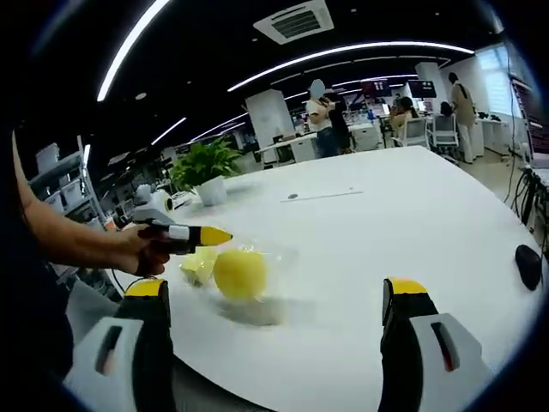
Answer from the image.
camera-nearest of the potted plant at x=206, y=167 and the white table at x=386, y=215: The white table.
the round yellow silicone block at x=240, y=273 camera distance: 0.24 m.
depth reading for pixel x=204, y=293: 0.32 m.
excess range of pixel x=367, y=161 relative to pixel x=316, y=196: 0.19 m.
closer: pixel x=212, y=148 or pixel x=411, y=87: Pixel x=212, y=148.
